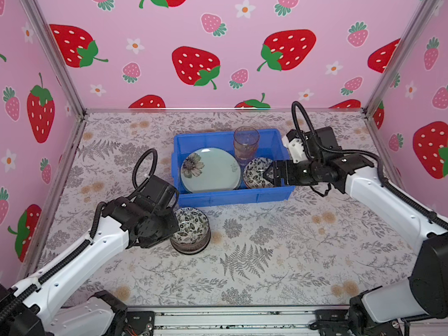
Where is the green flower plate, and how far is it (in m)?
(207, 170), 1.024 m
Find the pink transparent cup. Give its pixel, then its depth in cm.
(246, 138), 102.8 cm
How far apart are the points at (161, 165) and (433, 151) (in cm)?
86.4
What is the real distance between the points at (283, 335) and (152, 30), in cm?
95.8
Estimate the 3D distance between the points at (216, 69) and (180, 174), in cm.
41.9
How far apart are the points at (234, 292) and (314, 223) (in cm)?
32.3
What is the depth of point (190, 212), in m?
0.874
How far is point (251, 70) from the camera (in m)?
1.140
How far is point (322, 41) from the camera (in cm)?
104.8
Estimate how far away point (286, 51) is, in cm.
107.8
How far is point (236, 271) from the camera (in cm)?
84.8
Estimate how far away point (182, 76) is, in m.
1.153
